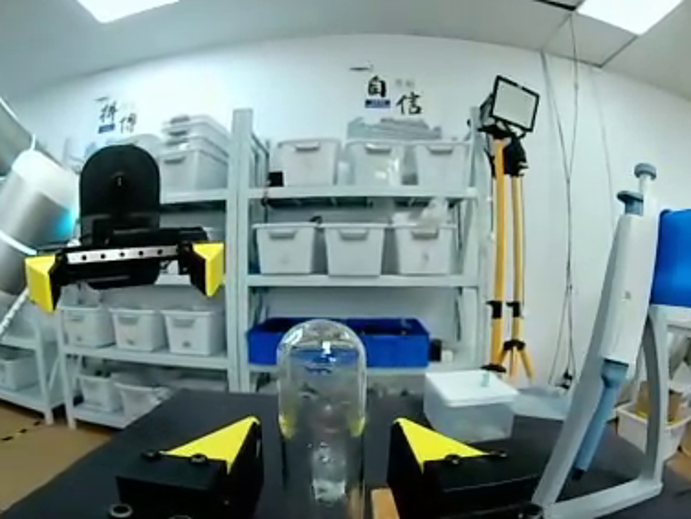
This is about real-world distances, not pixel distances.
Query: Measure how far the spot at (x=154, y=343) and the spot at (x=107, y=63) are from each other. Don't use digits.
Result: two hundred twenty-nine centimetres
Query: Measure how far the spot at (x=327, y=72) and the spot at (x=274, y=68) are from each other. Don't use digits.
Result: thirty-seven centimetres
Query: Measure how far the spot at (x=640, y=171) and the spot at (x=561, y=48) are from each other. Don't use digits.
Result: two hundred ninety-two centimetres
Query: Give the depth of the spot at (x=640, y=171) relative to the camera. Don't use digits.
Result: twenty-two centimetres
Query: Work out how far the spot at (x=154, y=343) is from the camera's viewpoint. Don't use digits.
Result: one hundred eighty-five centimetres
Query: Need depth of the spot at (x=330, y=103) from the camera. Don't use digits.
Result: two hundred thirty-seven centimetres
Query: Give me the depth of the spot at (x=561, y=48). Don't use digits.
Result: two hundred twenty-six centimetres
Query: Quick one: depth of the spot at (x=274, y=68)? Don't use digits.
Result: two hundred thirty-nine centimetres
